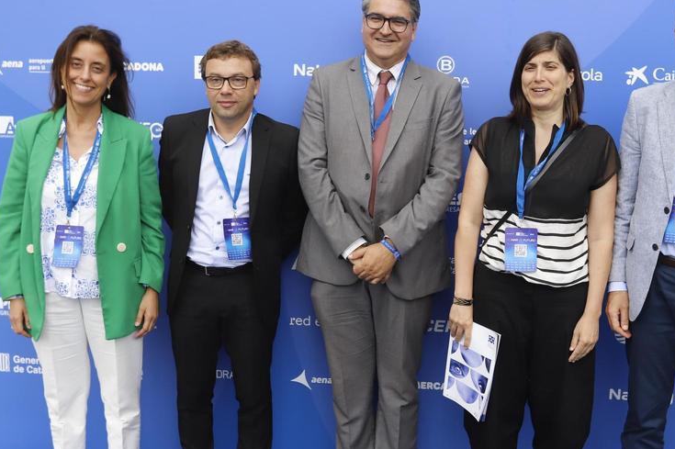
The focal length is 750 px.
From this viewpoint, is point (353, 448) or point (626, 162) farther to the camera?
point (353, 448)

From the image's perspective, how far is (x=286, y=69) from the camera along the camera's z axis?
3.03 metres

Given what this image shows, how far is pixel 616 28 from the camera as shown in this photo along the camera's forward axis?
2.78m

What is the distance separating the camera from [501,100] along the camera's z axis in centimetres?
289

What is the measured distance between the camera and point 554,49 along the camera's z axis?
231 centimetres

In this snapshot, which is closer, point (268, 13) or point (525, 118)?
point (525, 118)

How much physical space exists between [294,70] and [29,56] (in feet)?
3.58

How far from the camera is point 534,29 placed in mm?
2832

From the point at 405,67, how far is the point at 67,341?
1534 mm

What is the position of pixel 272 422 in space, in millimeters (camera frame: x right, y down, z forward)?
(-255, 784, 2986)

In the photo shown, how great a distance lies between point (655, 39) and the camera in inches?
108

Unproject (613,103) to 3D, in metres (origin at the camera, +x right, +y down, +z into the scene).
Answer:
(1.06, -0.46, 2.82)

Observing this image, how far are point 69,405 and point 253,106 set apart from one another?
1290mm

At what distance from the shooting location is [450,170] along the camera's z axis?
2.62m

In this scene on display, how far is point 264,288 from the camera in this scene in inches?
108

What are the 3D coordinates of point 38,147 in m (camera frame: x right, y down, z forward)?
(-1.01, -0.26, 2.66)

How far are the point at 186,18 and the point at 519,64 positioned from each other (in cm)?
139

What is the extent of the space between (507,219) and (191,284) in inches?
45.2

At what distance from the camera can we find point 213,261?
2716 mm

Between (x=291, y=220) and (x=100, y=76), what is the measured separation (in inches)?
32.4

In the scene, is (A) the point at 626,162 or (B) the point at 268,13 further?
(B) the point at 268,13
